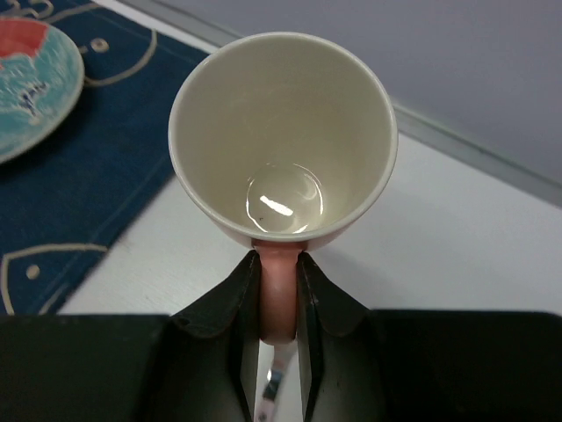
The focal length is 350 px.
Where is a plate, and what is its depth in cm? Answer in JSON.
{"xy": [41, 65], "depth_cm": 39.1}
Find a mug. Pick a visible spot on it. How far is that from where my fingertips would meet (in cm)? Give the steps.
Where the fingertips would meet: pixel (278, 258), depth ≈ 14.9 cm
Mug: pixel (284, 132), depth ≈ 17.1 cm
Forward = object depth − fingertip depth = 17.1 − 14.9 = 2.2 cm
Right of the fingertips ≈ 0.3 cm
Down from the fingertips ≈ -5.9 cm
Total distance = √(forward² + right² + down²) = √(2.2² + 0.3² + (-5.9)²) = 6.3 cm
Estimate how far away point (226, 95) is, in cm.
14.5
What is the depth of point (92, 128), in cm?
36.6
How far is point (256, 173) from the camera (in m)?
0.186
